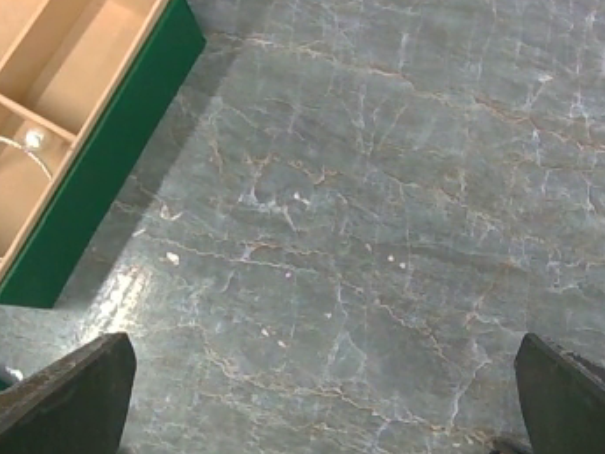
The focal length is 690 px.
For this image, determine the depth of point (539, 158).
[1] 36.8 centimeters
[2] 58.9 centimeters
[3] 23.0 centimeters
1
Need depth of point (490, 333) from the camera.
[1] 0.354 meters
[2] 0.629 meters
1
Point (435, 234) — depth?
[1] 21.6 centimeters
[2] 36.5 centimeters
2
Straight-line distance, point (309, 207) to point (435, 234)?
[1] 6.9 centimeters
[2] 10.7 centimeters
1
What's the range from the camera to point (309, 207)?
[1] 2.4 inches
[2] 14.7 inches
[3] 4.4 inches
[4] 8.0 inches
2
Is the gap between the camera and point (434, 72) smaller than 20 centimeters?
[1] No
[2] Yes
1
